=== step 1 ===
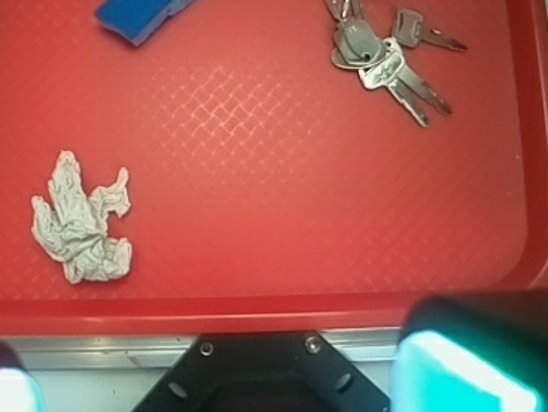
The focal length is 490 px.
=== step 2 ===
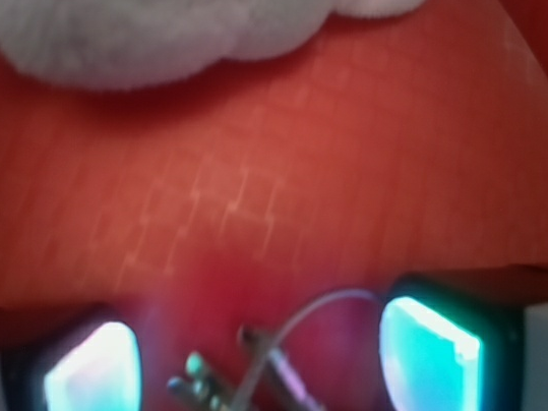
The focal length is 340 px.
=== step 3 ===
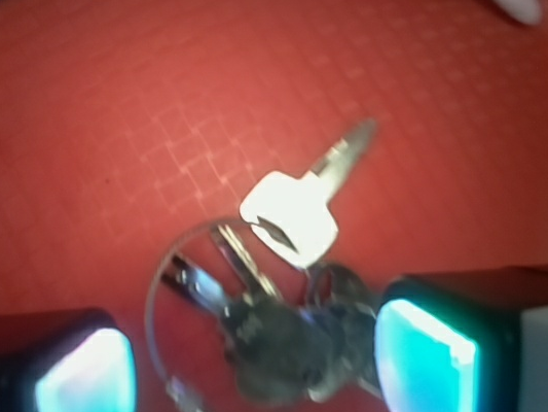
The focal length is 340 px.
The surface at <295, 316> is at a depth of 9.0 cm.
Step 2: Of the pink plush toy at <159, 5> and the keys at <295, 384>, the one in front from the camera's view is the pink plush toy.
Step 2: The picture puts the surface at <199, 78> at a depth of 7.2 cm.
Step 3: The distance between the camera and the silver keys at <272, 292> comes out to 9.3 cm.
